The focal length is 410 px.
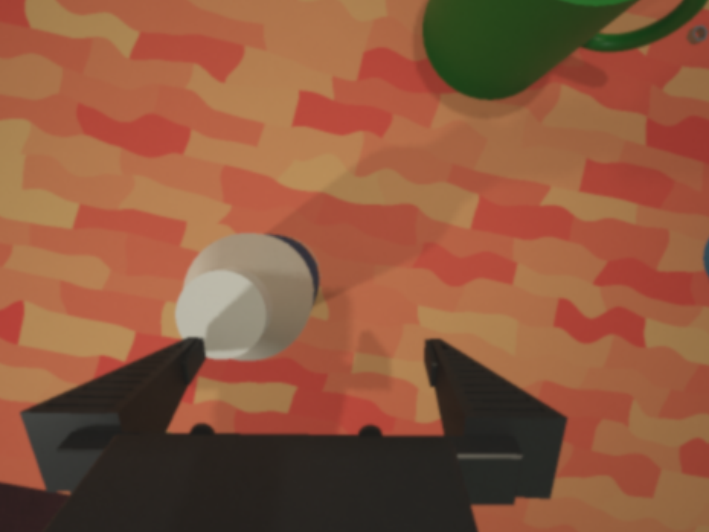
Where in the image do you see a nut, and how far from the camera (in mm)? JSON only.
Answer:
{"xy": [700, 32], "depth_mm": 272}

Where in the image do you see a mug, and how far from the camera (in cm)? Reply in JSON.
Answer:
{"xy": [537, 23], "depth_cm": 17.8}

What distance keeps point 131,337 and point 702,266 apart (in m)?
0.388

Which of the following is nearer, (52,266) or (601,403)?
(52,266)

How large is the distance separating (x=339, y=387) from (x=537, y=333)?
0.140m

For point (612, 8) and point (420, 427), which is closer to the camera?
point (612, 8)

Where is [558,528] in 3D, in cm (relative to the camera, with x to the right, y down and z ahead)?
(14.3, 18.3, 29.3)

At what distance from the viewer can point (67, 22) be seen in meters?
0.257

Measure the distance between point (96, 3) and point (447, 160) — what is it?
244 millimetres

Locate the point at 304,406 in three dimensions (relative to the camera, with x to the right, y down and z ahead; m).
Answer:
(-0.034, 0.094, 0.280)

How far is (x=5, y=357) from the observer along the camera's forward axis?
269mm

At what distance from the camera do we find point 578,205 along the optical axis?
0.279m

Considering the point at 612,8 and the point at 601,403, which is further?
the point at 601,403

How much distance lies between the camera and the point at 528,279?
281 millimetres

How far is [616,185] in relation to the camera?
0.915 feet

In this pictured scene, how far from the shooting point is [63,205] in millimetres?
264

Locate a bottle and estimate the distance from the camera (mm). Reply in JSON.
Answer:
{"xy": [244, 301], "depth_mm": 138}

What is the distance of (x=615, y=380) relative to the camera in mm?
288

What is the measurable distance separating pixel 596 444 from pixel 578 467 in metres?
0.020

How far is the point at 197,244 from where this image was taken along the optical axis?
27.0 centimetres
